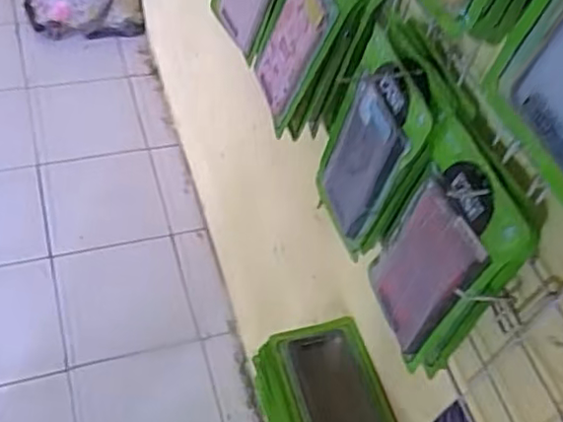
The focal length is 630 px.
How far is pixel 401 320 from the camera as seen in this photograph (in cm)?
55.5

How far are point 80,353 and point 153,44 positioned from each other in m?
0.895

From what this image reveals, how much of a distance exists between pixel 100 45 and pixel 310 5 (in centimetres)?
139.0

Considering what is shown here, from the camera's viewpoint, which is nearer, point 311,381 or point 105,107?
point 311,381

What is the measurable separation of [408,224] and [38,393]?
3.489 ft

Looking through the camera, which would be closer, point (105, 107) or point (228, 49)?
point (228, 49)

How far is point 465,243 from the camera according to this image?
45.3cm

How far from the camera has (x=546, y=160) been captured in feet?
1.066

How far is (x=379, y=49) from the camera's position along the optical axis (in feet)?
1.694

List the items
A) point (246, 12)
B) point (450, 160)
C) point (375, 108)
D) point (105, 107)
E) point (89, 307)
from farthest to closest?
point (105, 107) → point (89, 307) → point (246, 12) → point (375, 108) → point (450, 160)

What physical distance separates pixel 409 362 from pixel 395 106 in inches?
8.69

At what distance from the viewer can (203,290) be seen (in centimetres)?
152.8

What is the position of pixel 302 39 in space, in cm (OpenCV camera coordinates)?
(2.0, -16.8, 62.5)

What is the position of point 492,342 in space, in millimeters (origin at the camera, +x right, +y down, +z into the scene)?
(179, 112, 541)

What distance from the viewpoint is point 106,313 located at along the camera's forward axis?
145.7 centimetres

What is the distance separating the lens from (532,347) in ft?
1.516

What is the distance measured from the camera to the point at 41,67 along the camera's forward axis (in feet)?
5.895

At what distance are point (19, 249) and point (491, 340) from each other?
1.241 metres

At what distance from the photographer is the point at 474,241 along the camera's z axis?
0.444m

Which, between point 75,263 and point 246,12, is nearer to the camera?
point 246,12

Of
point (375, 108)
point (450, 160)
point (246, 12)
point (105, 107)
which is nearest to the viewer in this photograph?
point (450, 160)

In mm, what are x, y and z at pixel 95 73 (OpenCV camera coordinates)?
(-534, -395, 1815)

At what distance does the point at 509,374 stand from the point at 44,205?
1336 millimetres
